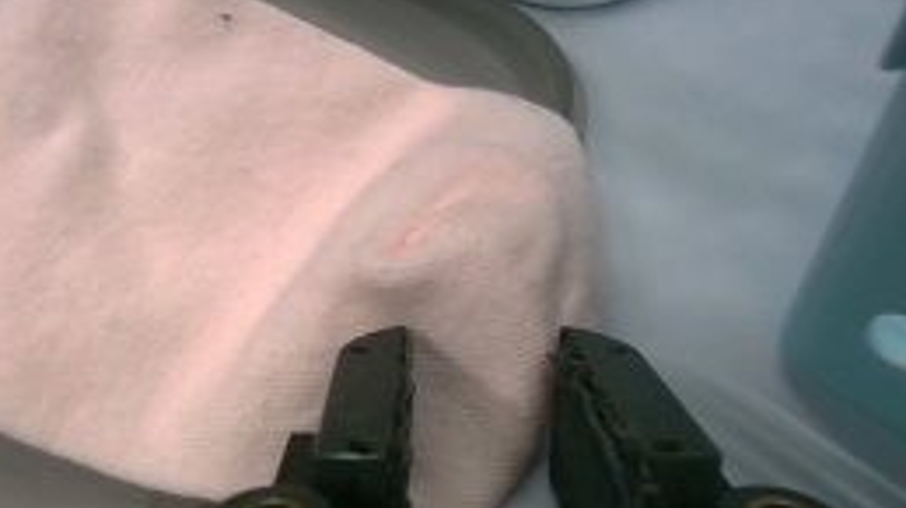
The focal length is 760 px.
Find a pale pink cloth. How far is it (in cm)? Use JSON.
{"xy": [190, 197], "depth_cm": 10.2}
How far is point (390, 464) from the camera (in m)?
0.07
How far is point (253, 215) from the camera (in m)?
0.10
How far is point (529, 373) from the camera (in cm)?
9.4
